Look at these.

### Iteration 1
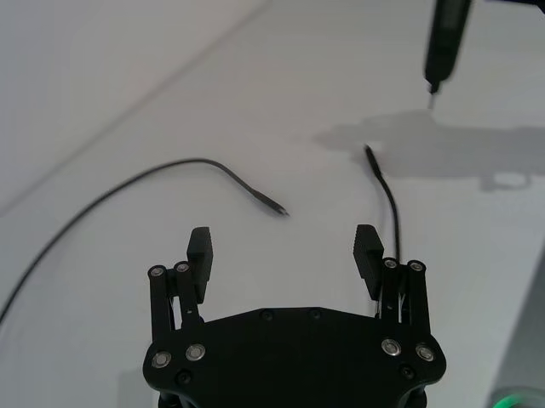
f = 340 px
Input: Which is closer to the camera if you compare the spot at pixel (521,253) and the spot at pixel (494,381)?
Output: spot at pixel (494,381)
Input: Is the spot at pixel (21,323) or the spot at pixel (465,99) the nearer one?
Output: spot at pixel (21,323)
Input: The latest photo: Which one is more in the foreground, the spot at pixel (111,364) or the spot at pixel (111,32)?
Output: spot at pixel (111,364)

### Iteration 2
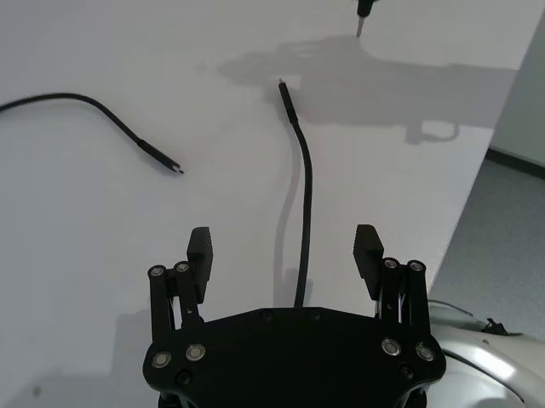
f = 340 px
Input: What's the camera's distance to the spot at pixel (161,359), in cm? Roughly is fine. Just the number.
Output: 10
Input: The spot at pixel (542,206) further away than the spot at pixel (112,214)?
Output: Yes.
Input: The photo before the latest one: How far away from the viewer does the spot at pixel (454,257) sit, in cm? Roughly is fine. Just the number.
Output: 26
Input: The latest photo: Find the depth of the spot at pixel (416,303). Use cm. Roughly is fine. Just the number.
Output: 13
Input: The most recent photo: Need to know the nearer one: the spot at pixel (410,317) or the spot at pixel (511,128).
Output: spot at pixel (410,317)
